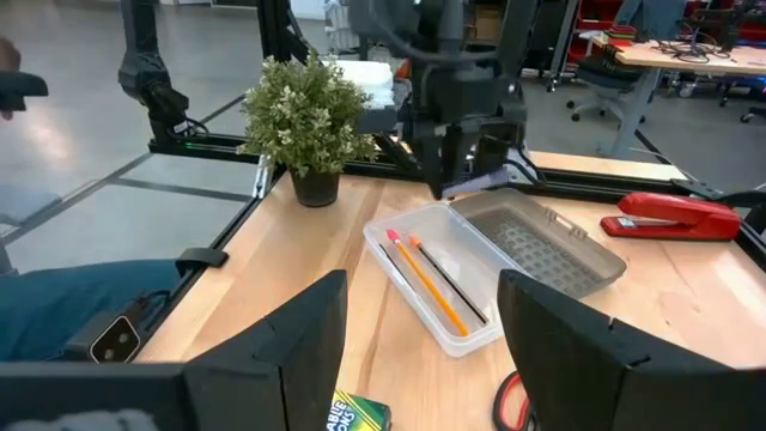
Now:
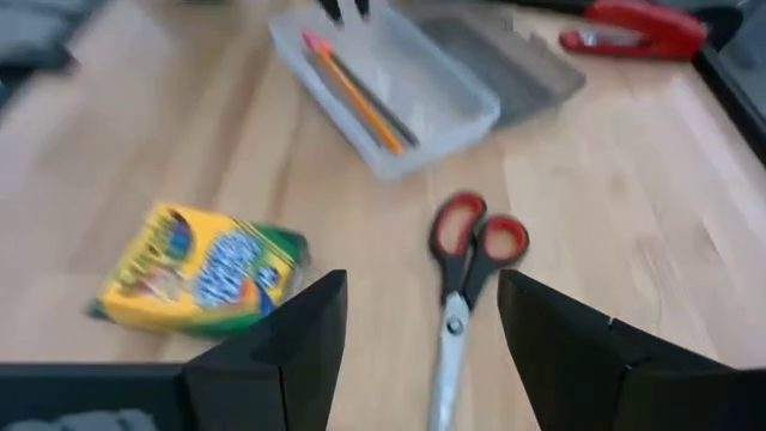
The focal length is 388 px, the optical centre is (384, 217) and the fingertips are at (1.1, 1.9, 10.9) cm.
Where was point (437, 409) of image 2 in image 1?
out of view
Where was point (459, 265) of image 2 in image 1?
out of view
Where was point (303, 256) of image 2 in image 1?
[387, 424]
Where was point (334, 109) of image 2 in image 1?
[409, 294]
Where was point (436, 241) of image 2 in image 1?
[498, 416]
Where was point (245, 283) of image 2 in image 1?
out of view
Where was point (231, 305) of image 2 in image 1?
out of view
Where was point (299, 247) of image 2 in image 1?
[385, 417]
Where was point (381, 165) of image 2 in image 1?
[448, 344]
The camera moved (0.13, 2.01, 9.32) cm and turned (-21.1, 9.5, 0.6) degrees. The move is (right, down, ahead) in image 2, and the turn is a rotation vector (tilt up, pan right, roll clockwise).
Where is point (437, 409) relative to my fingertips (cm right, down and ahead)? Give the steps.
Same point in image 1: out of view, so can't triangulate
Depth by eye ~ 22.8 cm
Right of the camera = (x - centre x) * depth / focal length = (437 - 384) * 22.8 / 388 = 3.1 cm
Down from the camera = (y - centre y) * depth / focal length = (409 - 217) * 22.8 / 388 = 11.3 cm
Offset = (right, down, depth) - fingertips = (3.1, 11.3, 22.8) - (1.1, 1.9, 10.9) = (2.0, 9.4, 11.9) cm
Would the fingertips close on that exact spot? no
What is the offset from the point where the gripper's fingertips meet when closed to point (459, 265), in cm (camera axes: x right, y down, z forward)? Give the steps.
Same point in image 1: out of view, so can't triangulate
Depth by eye ~ 27.9 cm
Right of the camera = (x - centre x) * depth / focal length = (459 - 384) * 27.9 / 388 = 5.4 cm
Down from the camera = (y - centre y) * depth / focal length = (265 - 217) * 27.9 / 388 = 3.5 cm
Offset = (right, down, depth) - fingertips = (5.4, 3.5, 27.9) - (1.1, 1.9, 10.9) = (4.3, 1.6, 17.0) cm
Would the fingertips close on that exact spot? no
